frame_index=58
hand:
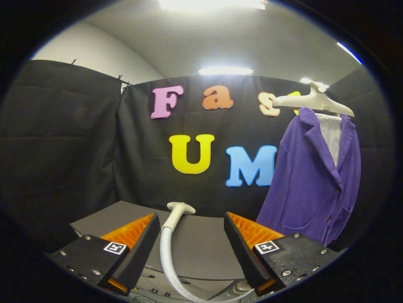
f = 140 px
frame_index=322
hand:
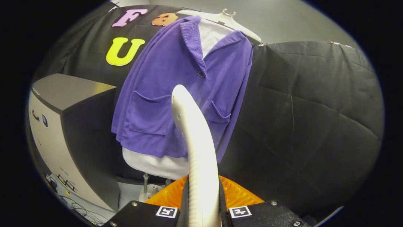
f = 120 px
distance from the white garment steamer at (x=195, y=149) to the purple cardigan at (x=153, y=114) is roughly 5.9 in
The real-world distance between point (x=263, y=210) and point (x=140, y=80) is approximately 10.6 in.
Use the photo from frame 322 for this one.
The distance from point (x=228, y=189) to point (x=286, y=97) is 25.7 in.
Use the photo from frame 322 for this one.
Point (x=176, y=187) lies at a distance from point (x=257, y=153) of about 24.7 in.
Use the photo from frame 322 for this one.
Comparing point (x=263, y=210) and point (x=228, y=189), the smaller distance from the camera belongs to point (x=263, y=210).
